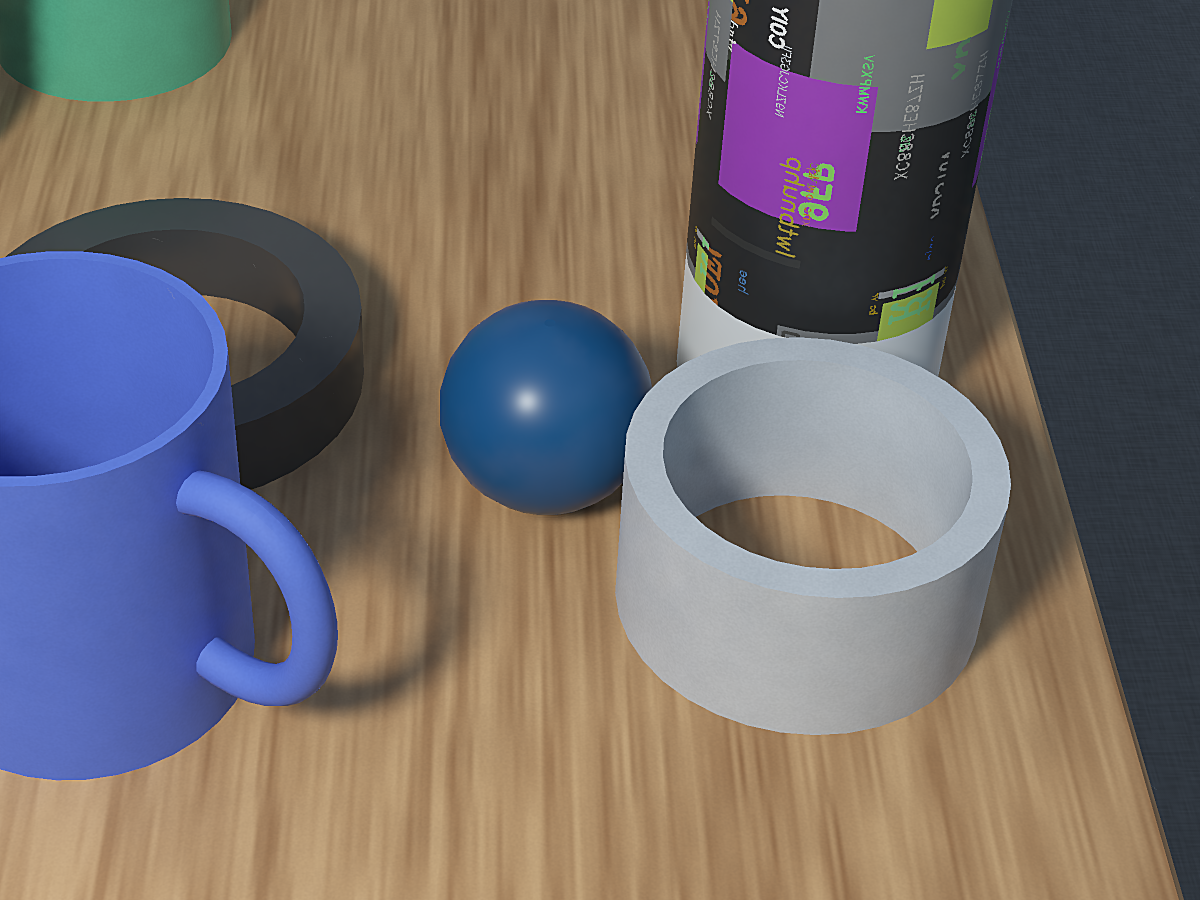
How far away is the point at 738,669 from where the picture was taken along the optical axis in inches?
20.04

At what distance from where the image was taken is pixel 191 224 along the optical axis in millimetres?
622

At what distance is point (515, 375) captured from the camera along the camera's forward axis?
535 millimetres

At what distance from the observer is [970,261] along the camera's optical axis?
666 mm

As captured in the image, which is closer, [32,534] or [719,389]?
[32,534]

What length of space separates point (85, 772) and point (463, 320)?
19.4 centimetres

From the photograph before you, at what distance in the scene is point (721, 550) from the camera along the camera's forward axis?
49.7cm

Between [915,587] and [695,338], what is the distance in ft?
0.430

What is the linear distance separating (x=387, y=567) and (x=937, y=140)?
0.584ft

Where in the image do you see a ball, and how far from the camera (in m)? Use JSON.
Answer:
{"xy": [542, 406], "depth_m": 0.533}

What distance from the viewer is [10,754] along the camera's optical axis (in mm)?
495

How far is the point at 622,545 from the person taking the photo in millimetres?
532

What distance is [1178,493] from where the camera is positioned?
150.8 centimetres

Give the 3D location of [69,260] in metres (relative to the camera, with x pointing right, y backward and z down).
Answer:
(-0.123, -0.493, -0.044)

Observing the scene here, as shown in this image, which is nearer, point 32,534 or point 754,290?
point 32,534

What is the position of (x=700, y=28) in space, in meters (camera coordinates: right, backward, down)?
(0.036, -0.763, -0.151)

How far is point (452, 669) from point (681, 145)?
244 mm

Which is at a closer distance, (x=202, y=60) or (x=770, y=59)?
(x=770, y=59)
